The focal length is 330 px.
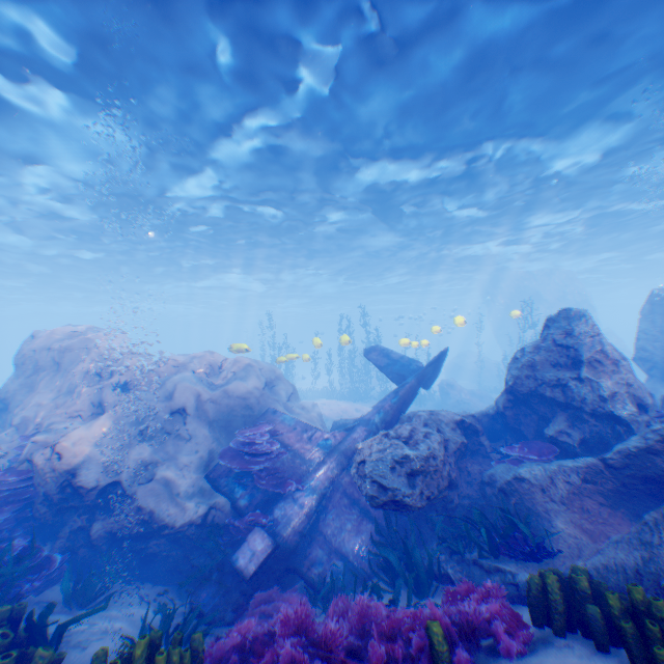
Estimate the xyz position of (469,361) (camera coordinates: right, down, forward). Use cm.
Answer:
(1633, 351, 3944)

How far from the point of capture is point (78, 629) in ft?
18.0

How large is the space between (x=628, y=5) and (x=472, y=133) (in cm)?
518

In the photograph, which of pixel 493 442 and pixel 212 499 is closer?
pixel 212 499

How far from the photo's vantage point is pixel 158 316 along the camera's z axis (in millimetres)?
72188

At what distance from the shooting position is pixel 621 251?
1214 inches

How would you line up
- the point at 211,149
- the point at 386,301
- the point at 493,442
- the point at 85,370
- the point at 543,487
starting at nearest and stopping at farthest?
the point at 543,487 < the point at 493,442 < the point at 85,370 < the point at 211,149 < the point at 386,301

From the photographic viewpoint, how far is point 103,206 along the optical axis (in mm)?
18719

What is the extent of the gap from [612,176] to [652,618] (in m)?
20.9

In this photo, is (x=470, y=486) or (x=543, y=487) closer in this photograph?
(x=543, y=487)

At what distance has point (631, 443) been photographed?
19.0ft

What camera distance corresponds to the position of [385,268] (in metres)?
34.6

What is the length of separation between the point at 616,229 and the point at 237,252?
1160 inches

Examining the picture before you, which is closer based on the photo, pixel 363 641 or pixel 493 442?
pixel 363 641

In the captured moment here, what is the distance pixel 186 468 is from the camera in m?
8.57

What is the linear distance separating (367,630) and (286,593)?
3125mm

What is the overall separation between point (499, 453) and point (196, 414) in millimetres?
8506

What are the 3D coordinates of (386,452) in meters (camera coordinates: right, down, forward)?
(1.09, 2.42, 6.64)

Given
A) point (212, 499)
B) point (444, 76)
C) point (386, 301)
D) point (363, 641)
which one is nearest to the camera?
point (363, 641)

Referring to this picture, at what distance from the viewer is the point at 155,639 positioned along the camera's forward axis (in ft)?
12.4

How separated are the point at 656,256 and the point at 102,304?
72.0m

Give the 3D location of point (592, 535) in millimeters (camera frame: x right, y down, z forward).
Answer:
(4531, 3540, 5766)

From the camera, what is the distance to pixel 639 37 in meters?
9.25
